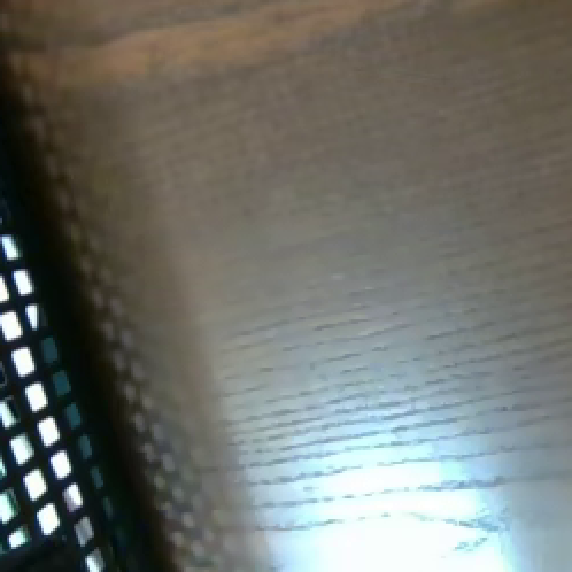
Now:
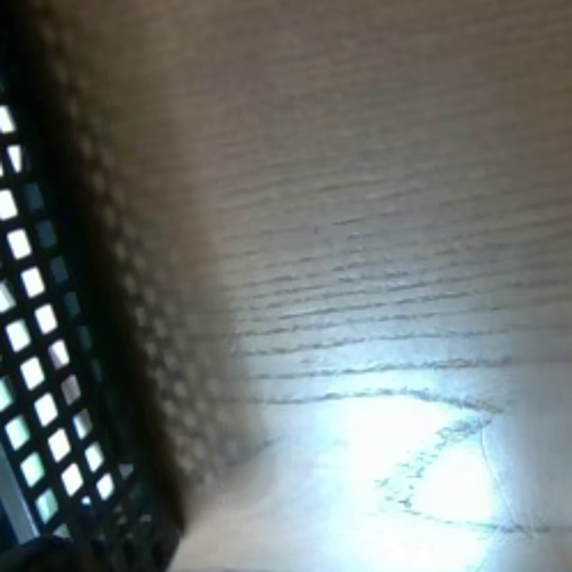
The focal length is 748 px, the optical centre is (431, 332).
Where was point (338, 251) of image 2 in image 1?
[334, 385]
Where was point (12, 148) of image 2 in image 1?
[30, 307]
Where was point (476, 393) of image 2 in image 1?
[471, 513]
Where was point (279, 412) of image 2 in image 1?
[283, 538]
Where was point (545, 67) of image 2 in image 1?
[516, 212]
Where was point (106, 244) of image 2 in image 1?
[116, 387]
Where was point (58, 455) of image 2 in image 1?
out of view
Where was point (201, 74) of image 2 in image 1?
[202, 231]
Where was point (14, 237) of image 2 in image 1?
[32, 391]
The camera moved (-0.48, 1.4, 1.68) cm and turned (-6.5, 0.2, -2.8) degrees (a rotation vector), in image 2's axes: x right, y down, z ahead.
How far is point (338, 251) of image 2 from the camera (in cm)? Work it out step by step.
In image 1: (334, 385)
Lens distortion: small
Without the rotation = (334, 385) rotated by (6.5, -0.2, 2.8) degrees = (331, 295)
Parallax in y = 295 - 251 = 44 px
Pixels from centre = 295 - 332 = -37 px
Depth = (focal length * move down - pixels from centre * move ahead) / parallax = (748 * 1.4 - (-37) * 1.68) / 44 = (1047.2 - (-62.16)) / 44 = 1109.36 / 44 = 25.2 cm
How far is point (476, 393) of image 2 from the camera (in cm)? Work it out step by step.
In image 1: (471, 513)
Lens distortion: small
Without the rotation = (471, 513) rotated by (6.5, -0.2, 2.8) degrees = (461, 427)
Parallax in y = 427 - 393 = 34 px
Pixels from centre = 427 - 332 = 95 px
Depth = (focal length * move down - pixels from centre * move ahead) / parallax = (748 * 1.4 - 95 * 1.68) / 34 = (1047.2 - 159.6) / 34 = 887.6 / 34 = 26.1 cm
